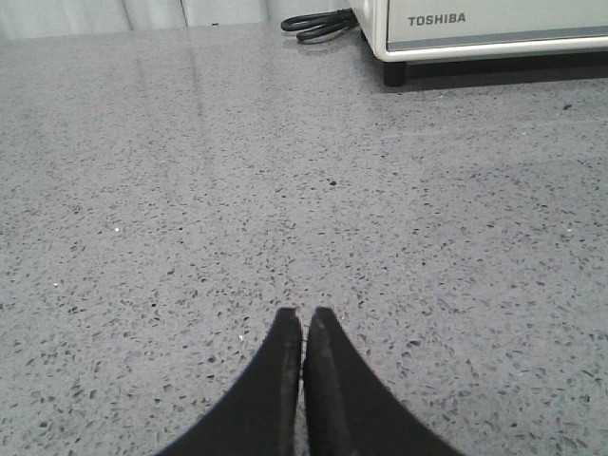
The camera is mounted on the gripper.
1. which is nearer, the surface at x=552, y=391 or the surface at x=20, y=247
Answer in a sentence.
The surface at x=552, y=391 sits closer.
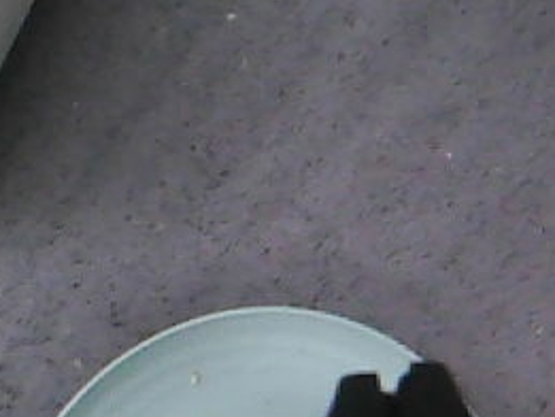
2. which is nearer, the surface at x=132, y=103 or the surface at x=445, y=377
Answer in a sentence.
The surface at x=445, y=377 sits closer.
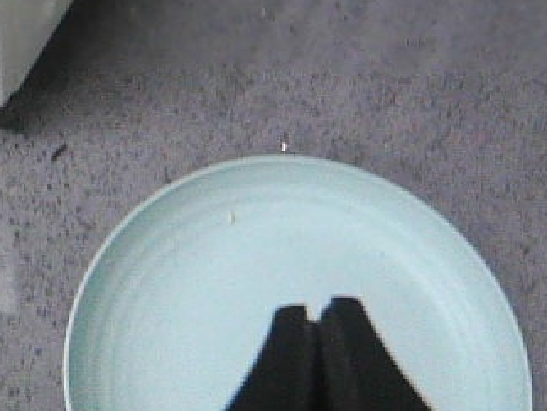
3. which is nearer, the surface at x=507, y=222 or the surface at x=245, y=327
Answer in a sentence.
The surface at x=245, y=327 sits closer.
